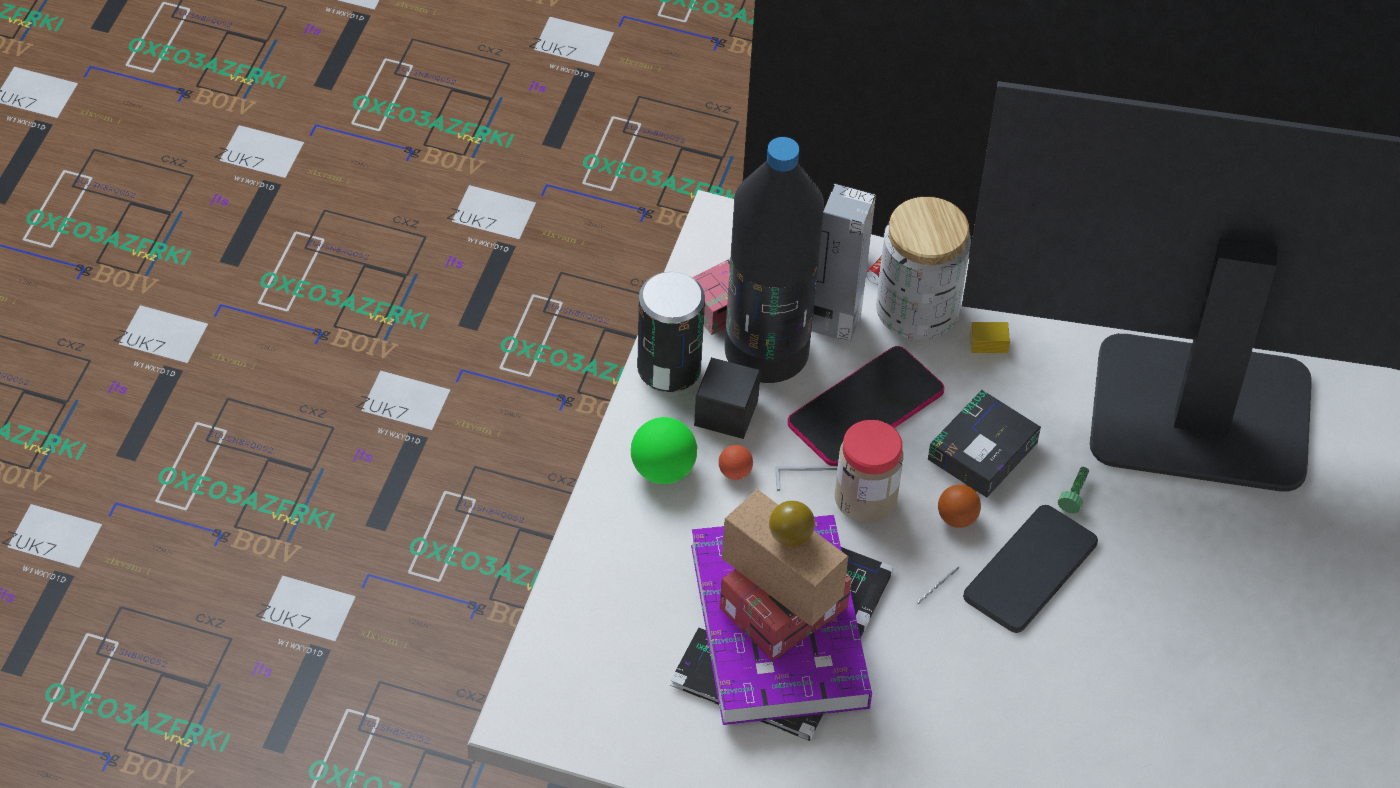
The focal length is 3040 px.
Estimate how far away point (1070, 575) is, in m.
2.990
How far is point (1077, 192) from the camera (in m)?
2.880
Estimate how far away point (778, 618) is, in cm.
284.5
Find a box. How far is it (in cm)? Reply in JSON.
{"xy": [843, 262], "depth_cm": 306.6}
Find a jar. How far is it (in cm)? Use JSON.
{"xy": [869, 471], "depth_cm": 295.3}
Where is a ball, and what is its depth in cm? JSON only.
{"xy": [663, 450], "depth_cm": 299.5}
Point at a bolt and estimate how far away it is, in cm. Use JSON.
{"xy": [1072, 496], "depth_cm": 302.2}
